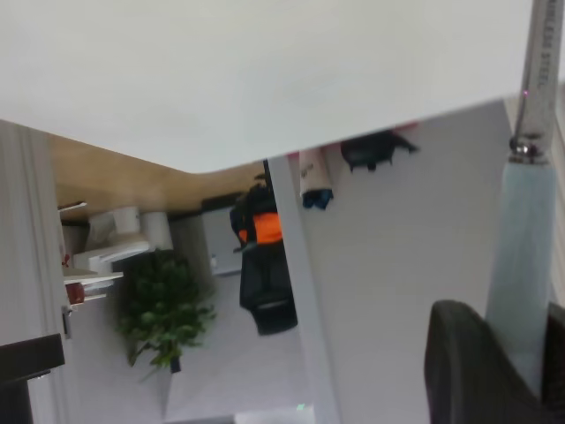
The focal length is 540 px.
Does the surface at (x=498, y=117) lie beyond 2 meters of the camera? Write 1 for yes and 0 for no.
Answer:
0
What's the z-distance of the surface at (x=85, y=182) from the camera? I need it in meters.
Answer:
3.31
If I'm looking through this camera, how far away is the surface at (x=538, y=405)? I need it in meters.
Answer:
0.08
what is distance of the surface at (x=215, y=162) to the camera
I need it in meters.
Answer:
0.58
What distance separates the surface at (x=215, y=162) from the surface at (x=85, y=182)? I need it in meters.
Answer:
2.97
